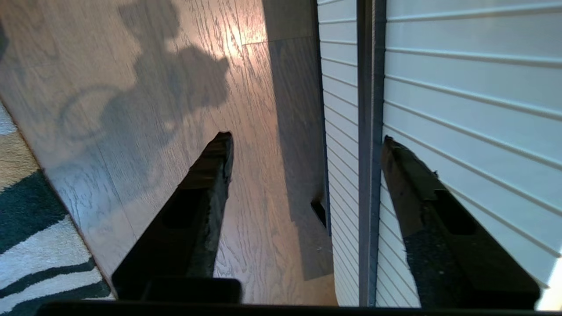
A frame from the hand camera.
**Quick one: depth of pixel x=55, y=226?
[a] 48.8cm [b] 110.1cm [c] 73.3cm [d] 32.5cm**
a

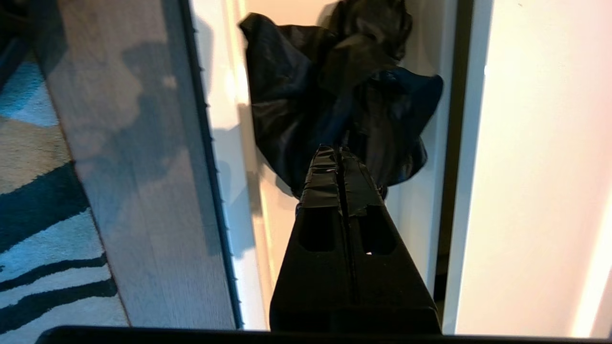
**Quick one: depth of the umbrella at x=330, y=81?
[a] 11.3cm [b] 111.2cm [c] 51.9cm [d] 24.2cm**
d

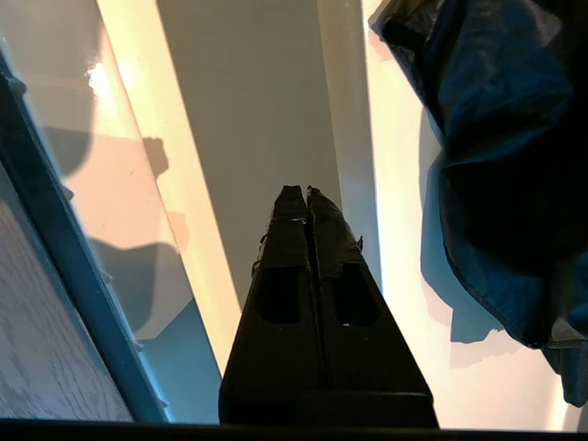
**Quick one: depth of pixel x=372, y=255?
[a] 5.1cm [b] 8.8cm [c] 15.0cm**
c

